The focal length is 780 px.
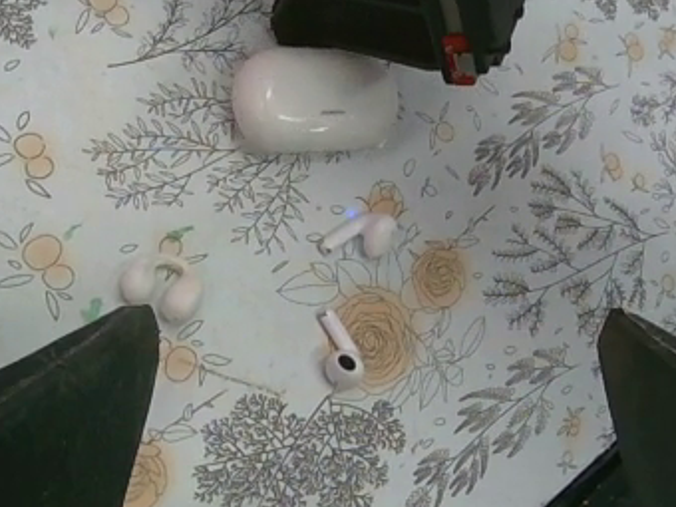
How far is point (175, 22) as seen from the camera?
0.976ft

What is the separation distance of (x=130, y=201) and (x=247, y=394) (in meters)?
0.08

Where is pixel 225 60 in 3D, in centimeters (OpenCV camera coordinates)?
(-4.3, -7.5, 30.4)

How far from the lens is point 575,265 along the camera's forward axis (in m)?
0.37

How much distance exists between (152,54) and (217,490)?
0.529 ft

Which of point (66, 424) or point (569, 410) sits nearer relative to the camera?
point (66, 424)

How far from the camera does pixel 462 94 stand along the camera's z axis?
0.35 meters

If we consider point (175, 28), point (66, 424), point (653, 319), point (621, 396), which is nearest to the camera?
point (66, 424)

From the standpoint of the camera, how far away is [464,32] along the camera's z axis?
0.24 metres

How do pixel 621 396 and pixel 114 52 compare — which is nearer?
pixel 621 396

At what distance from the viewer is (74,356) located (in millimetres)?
117

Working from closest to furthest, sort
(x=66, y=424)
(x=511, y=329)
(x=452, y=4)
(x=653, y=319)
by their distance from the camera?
1. (x=66, y=424)
2. (x=452, y=4)
3. (x=511, y=329)
4. (x=653, y=319)

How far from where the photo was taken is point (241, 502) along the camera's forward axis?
289 millimetres

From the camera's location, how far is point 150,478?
276mm

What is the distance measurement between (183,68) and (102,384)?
195mm

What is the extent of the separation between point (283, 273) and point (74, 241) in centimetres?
7.7

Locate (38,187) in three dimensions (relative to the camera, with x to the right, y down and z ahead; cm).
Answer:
(-10.2, -2.3, 27.1)

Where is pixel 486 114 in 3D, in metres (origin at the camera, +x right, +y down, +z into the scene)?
(0.068, -0.064, 0.355)

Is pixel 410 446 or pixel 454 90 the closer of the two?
pixel 410 446

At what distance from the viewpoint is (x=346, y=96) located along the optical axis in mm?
304

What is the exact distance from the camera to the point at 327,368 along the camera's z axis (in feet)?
0.99

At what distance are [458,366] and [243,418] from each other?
9.6 centimetres

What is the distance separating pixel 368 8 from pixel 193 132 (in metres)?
0.08
